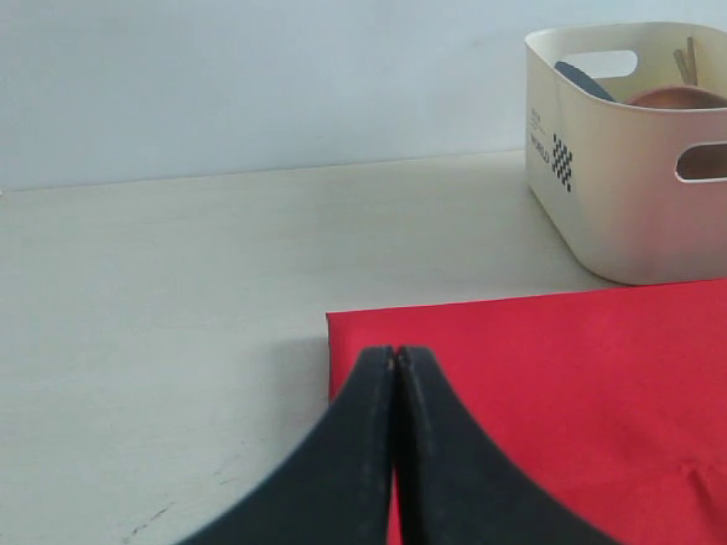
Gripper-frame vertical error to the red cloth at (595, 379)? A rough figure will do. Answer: Down: 14 cm.
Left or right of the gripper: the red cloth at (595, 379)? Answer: Right.
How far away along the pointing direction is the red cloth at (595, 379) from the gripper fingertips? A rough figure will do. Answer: 21 cm.
